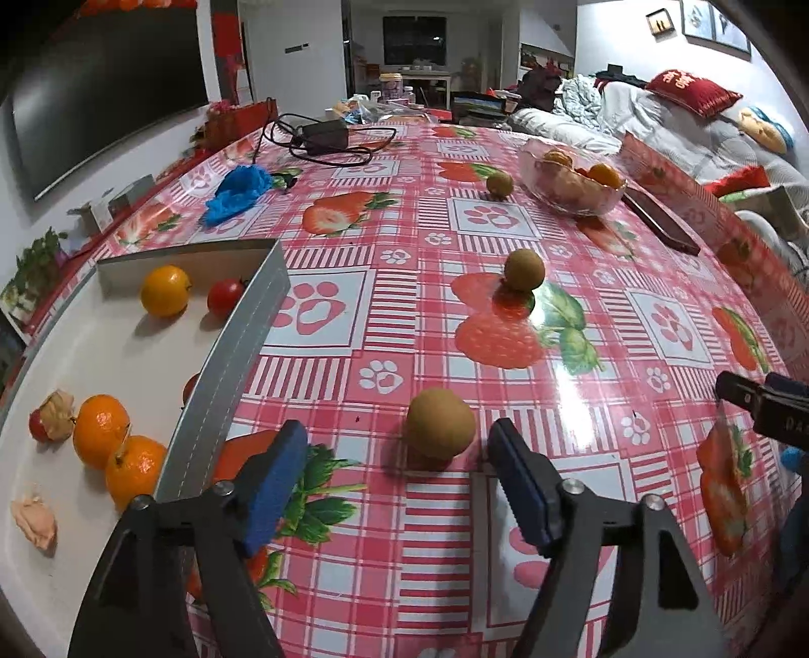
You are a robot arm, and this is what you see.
> If this photo were flipped upside down, would the brown round fruit seen at (440, 423) appear above the cherry tomato seen at (225, 297)?
yes
> After the wrist spins the camera 360 degrees about its viewing axis, where does the blue cloth seen at (238, 188) appear, left or right?
left
> To widen the gap between the cherry tomato seen at (225, 297) and the brown round fruit seen at (440, 423), which way in the picture should the cherry tomato seen at (225, 297) be slid, right or left?
left
> Suppose a robot labels objects in order along a horizontal pass, and the brown round fruit seen at (440, 423) gets an earlier label than the cherry tomato seen at (225, 297). Did it start at the left or right?
right
> If a horizontal line swept down the image from its top edge, which would it touch first, the cherry tomato seen at (225, 297) or the brown round fruit seen at (440, 423)?
the cherry tomato
> If the camera's view of one object were obstructed by the other after lining them up, which would be doing the obstructing, the cherry tomato seen at (225, 297) or the brown round fruit seen at (440, 423)?
the brown round fruit
